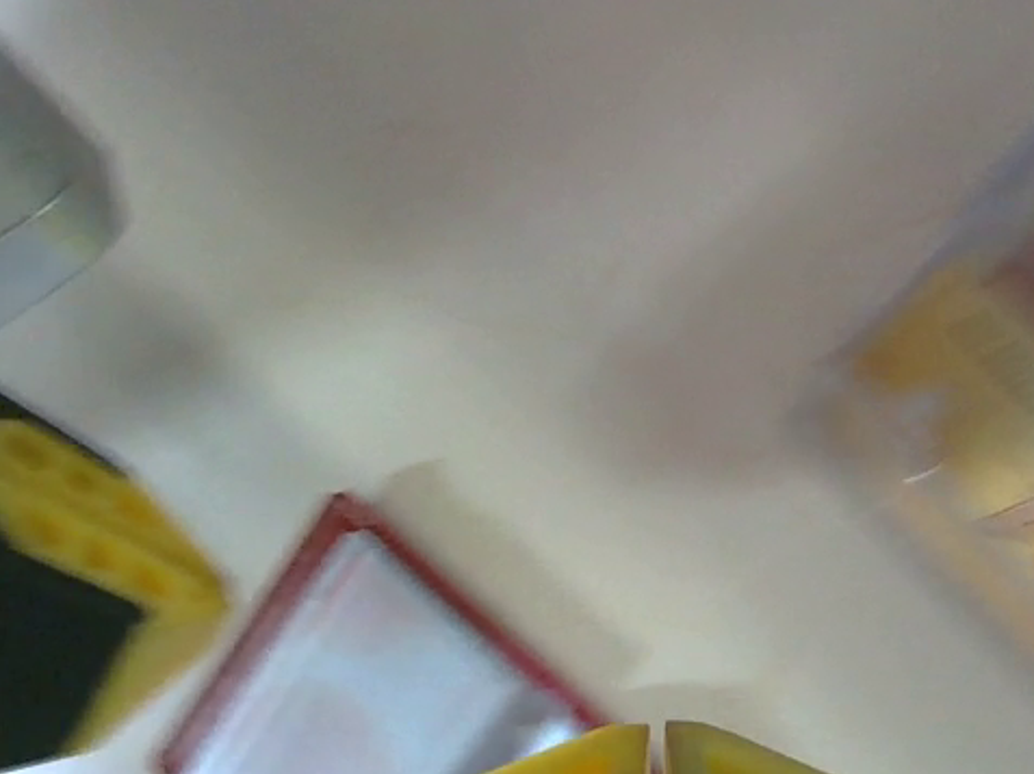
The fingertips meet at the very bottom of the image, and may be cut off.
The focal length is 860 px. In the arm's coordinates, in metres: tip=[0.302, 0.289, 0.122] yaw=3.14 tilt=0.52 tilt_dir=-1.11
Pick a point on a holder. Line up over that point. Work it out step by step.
Holder: pixel (369, 701)
Where the gripper would land: (770, 605)
Error right in the image ≈ -0.101 m
Error up in the image ≈ -0.028 m
Image right, in the arm's axes = (cos(yaw), sin(yaw)) = (cos(3.14), sin(3.14)) = (-1.000, 0.002)
Image up, in the arm's axes = (-sin(yaw), cos(yaw)) = (-0.002, -1.000)
Move = error right × image right + error up × image up = -0.101 × (-1.000, 0.002) + (-0.028) × (-0.002, -1.000) = (0.101, 0.028) m
Goal = tip + move = (0.302, 0.289) + (0.101, 0.028) = (0.403, 0.317) m
Length of the move = √(0.101² + 0.028²) = 0.105 m
Already lined up (within 0.02 m)? 0.105 ≥ 0.02, so no
